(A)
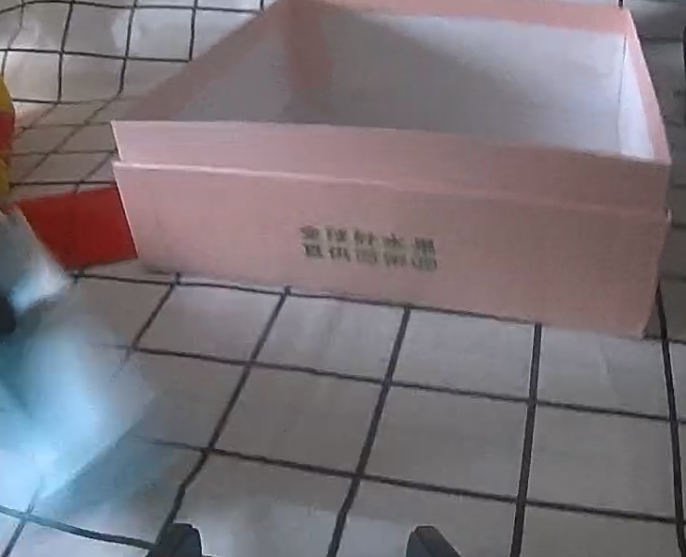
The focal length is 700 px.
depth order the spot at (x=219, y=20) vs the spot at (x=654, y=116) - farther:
the spot at (x=219, y=20)
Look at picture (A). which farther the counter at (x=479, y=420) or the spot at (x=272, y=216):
the spot at (x=272, y=216)
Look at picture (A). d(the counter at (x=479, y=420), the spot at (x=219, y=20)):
343 mm
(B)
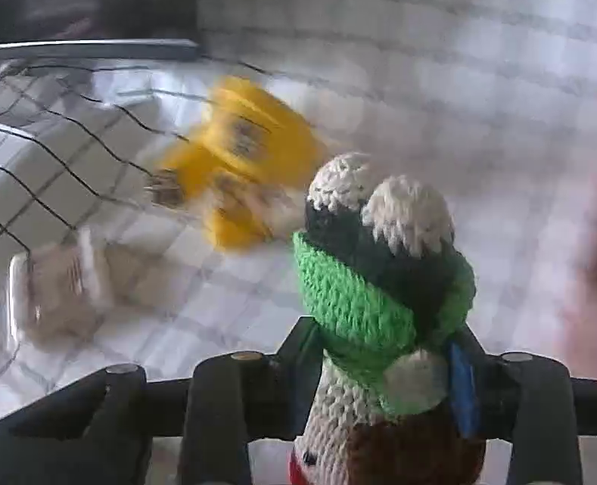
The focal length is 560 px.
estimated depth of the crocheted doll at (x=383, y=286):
113 mm
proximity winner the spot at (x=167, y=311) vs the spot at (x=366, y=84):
the spot at (x=167, y=311)
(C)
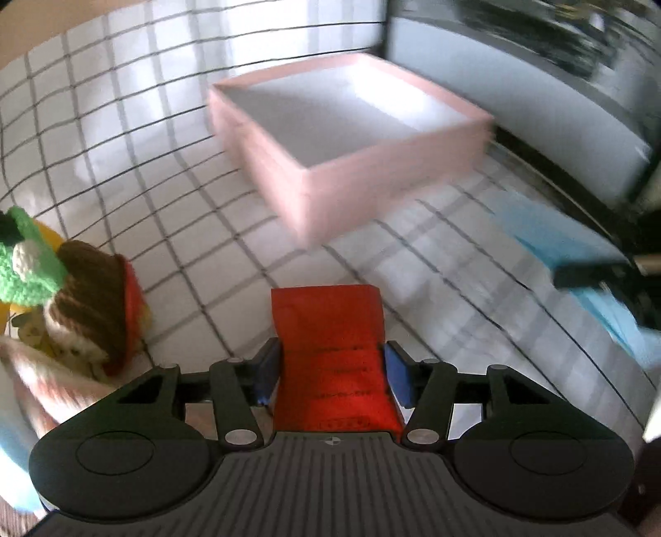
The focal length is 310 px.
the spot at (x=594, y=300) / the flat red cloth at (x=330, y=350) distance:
160 mm
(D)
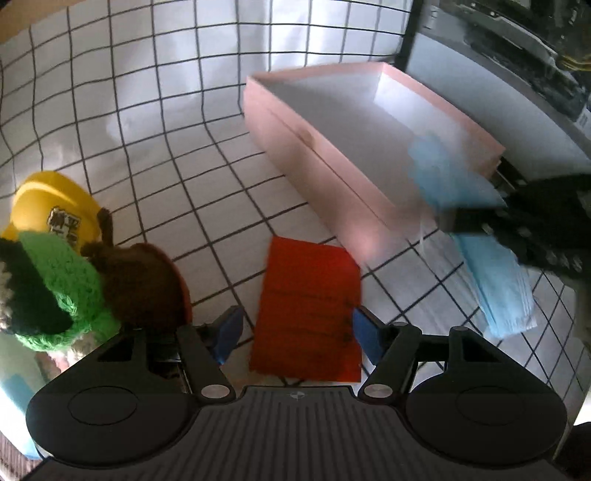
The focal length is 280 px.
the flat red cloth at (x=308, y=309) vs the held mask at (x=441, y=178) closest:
the held mask
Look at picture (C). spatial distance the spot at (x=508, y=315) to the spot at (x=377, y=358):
112 mm
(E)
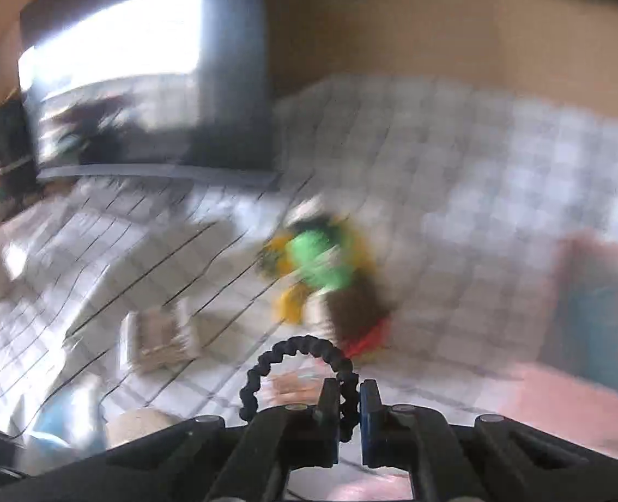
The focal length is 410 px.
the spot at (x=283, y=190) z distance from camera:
510 mm
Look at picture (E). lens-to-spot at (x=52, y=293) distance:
449 mm
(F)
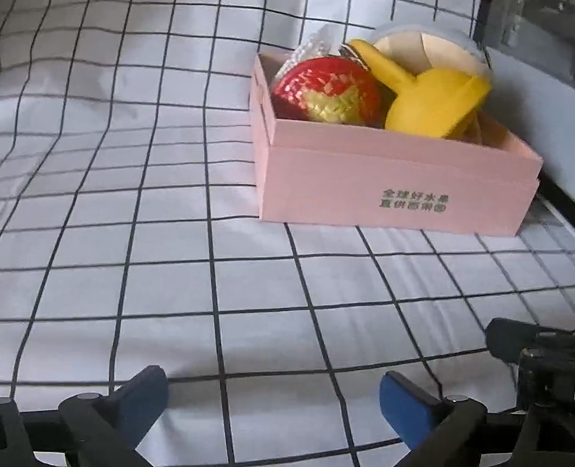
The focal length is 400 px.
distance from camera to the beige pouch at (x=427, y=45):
250 mm
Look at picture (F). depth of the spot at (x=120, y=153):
306 mm
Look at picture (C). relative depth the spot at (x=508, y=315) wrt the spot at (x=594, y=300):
53 mm
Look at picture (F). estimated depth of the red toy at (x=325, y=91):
244 mm
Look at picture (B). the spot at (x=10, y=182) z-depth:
421 mm
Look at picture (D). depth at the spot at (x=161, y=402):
51 mm
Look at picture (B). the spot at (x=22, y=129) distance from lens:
463 mm
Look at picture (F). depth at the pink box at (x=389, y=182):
238 mm
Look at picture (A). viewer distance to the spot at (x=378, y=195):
233 mm
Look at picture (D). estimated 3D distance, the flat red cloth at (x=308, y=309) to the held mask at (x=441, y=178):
116 mm
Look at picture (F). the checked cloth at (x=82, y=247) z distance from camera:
212 mm
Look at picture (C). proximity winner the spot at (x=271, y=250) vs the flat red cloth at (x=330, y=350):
the flat red cloth at (x=330, y=350)
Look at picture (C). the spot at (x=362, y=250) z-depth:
214 mm
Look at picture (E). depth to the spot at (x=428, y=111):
428 mm
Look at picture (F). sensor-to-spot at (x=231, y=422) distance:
141 mm
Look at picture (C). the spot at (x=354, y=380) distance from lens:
134 mm
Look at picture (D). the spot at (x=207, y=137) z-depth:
258 mm
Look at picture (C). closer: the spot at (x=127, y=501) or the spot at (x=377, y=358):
the spot at (x=127, y=501)
